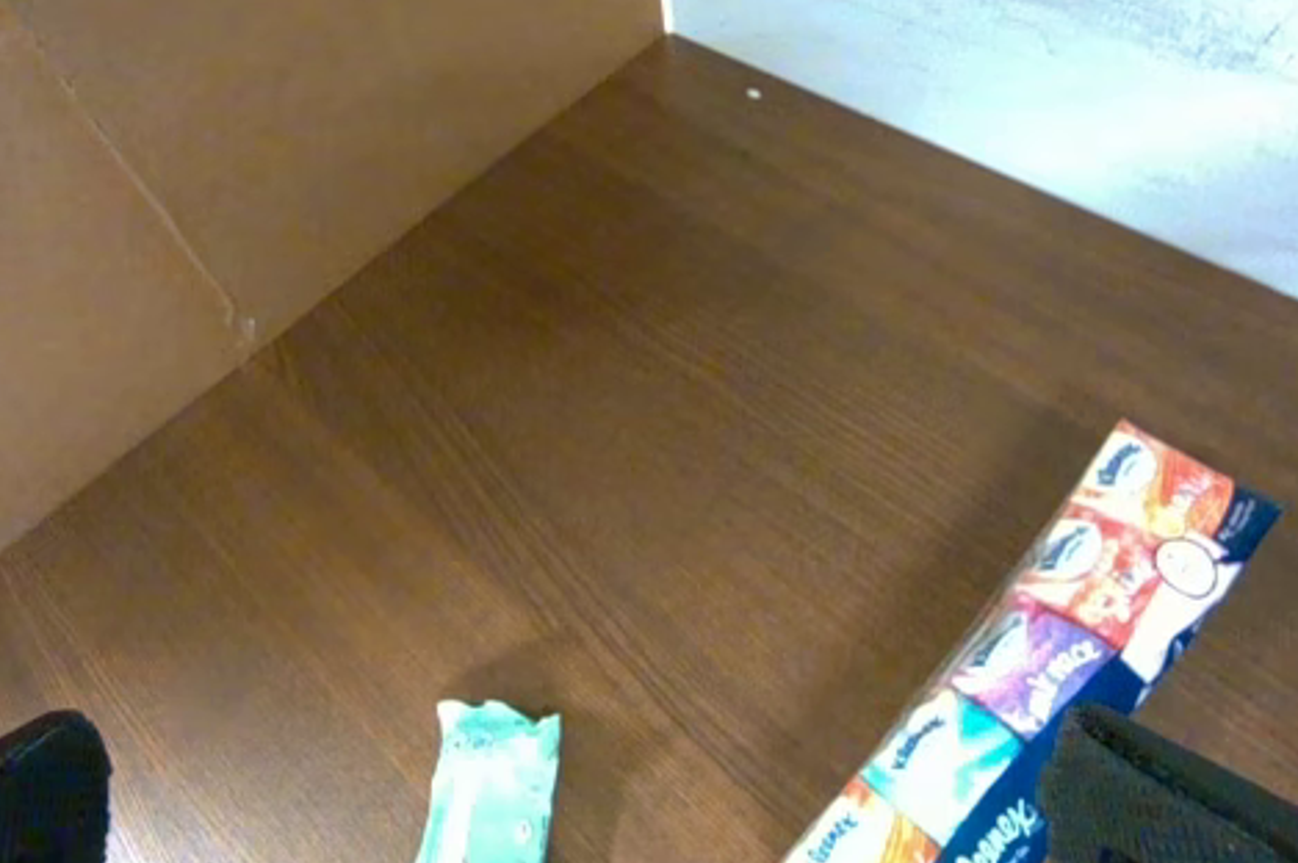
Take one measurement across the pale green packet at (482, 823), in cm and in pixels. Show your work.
Actual size ≈ 5.3 cm
Opposite edges: (430, 816), (548, 833)
Apparent size = √((548 - 430)² + (833 - 816)²) = 119 px
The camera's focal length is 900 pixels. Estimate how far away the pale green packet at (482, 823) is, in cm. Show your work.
Depth = focal length · actual size / apparent size = 900 · 5.3 / 119 = 40.1 cm
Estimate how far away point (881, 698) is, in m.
0.427
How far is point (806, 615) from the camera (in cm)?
45.5
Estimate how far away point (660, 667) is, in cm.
45.2
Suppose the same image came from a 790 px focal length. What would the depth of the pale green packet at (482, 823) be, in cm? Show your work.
Depth = focal length · actual size / apparent size = 790 · 5.3 / 119 = 35.2 cm
